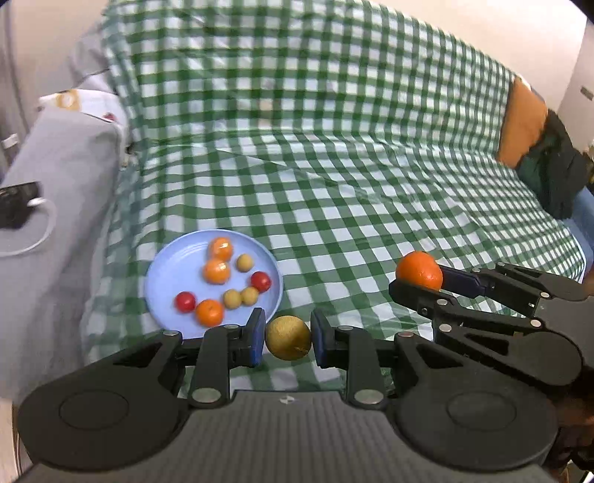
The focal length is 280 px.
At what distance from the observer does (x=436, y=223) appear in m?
0.59

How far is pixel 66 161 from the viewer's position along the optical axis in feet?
1.05

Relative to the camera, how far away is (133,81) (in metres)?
0.47

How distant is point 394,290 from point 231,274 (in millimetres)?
277

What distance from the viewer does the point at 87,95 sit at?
0.44 m

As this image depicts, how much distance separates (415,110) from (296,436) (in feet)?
3.15

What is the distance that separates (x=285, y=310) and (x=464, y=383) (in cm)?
34.6

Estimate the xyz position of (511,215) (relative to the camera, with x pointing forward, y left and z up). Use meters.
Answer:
(0.695, -0.732, 0.107)

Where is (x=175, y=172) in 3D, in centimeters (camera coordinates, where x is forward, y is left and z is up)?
(55.1, 24.9, 16.5)

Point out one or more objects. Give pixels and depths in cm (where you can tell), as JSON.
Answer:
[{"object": "small yellow-brown fruit", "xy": [287, 338], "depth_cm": 12.5}, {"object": "orange cushion", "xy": [522, 123]}, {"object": "grey armrest", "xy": [55, 178]}, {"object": "checked cloth", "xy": [334, 185], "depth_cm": 60.8}, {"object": "light blue plate", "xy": [165, 271], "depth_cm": 38.9}]

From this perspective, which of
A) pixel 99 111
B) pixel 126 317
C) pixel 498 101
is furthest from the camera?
pixel 498 101

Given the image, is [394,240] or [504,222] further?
[504,222]

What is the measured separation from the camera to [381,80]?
2.233 ft

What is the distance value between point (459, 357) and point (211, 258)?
1.260ft

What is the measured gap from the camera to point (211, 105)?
614 mm

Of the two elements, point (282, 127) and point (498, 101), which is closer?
point (282, 127)

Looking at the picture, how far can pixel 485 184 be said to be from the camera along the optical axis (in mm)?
779

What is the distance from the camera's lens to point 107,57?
1.354 ft
